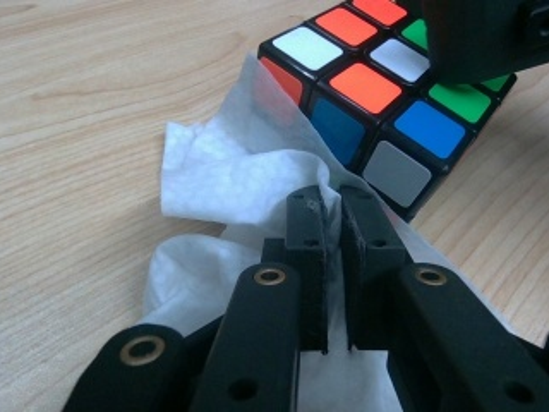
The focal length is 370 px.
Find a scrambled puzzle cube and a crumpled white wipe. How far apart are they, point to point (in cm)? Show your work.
Scrambled puzzle cube: at (374, 95), depth ≈ 9.1 cm
Crumpled white wipe: at (230, 179), depth ≈ 9.5 cm
Offset across the image ≈ 4.1 cm
Depth offset = 9.5 - 9.1 = 0.4 cm
Total distance = √(offset across the image² + depth offset²) = √(4.1² + 0.4²) = 4.1 cm
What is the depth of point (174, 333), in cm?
6.1
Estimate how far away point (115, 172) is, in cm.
13.0
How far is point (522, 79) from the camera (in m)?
0.221
